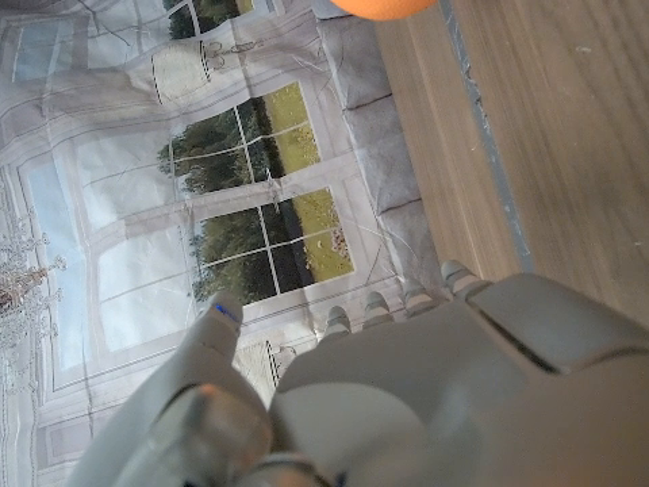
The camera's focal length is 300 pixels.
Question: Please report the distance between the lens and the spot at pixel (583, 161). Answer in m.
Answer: 0.147 m

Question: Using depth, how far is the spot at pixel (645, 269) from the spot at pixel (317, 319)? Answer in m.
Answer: 0.382 m

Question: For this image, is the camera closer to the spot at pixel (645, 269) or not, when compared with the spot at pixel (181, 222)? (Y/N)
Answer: Y

